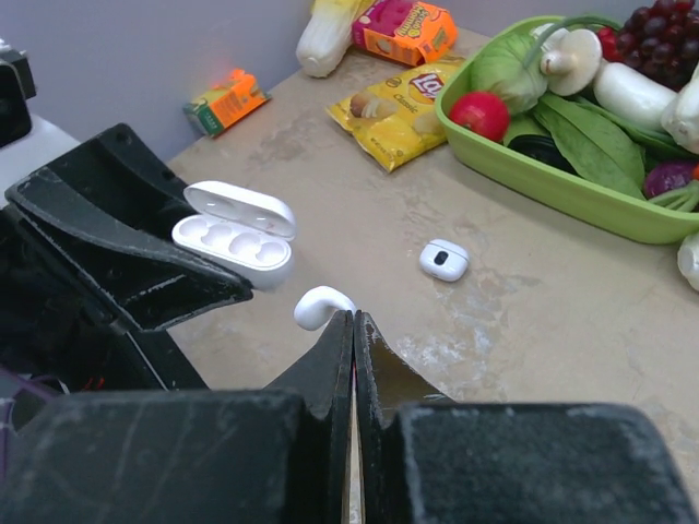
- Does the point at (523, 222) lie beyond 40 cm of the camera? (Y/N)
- Y
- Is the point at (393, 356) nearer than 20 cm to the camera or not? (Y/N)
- Y
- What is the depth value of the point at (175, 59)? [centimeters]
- around 68 cm
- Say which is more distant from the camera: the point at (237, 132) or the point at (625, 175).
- the point at (237, 132)
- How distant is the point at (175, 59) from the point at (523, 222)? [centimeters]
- around 59 cm
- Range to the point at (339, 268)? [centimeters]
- around 53 cm
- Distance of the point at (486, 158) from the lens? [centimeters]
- around 52 cm
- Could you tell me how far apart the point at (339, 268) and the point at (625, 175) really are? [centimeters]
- around 34 cm
